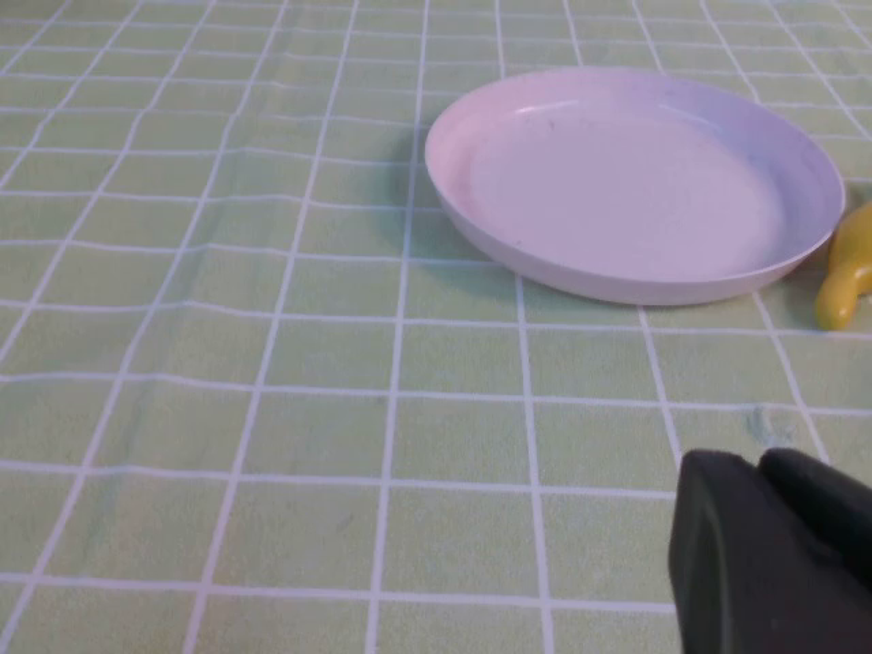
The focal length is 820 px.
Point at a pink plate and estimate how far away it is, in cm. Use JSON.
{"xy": [634, 184], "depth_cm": 39.7}
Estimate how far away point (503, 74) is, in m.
0.492
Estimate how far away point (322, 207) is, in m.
0.381
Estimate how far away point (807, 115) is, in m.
0.461
